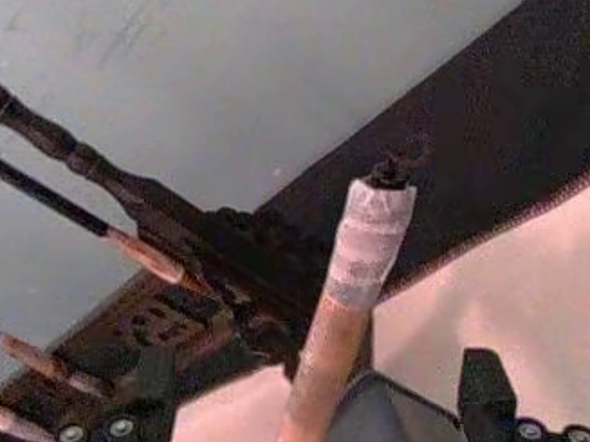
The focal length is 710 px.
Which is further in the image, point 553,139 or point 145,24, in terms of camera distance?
point 145,24

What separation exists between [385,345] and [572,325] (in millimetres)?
101

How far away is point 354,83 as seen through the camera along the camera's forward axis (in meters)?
0.455

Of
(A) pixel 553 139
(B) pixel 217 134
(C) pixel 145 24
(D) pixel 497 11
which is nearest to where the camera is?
(A) pixel 553 139

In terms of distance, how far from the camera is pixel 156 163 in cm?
52.9

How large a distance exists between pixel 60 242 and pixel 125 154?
0.134m

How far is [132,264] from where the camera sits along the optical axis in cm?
62.4

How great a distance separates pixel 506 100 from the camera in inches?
14.17

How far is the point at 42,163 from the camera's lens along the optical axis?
54.1 centimetres

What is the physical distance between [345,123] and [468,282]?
194 mm

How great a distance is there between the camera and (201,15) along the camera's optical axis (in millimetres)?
429

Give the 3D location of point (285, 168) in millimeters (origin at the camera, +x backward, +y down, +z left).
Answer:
(-520, -39, 7)

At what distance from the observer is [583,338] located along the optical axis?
253 mm

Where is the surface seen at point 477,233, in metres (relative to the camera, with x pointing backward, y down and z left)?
(-0.327, 0.005, -0.083)

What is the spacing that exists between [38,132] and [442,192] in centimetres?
20.0

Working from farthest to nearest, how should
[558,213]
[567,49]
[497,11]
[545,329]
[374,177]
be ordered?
[497,11], [567,49], [558,213], [545,329], [374,177]

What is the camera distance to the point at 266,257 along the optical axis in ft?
1.066

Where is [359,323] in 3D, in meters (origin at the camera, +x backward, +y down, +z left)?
(-0.178, 0.025, -0.016)

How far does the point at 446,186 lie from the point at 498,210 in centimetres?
4.6

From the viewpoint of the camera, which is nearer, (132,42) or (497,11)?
(497,11)

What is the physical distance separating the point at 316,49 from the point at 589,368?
26.4 cm

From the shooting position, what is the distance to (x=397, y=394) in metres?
0.256

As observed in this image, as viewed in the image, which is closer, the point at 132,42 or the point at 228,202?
the point at 132,42
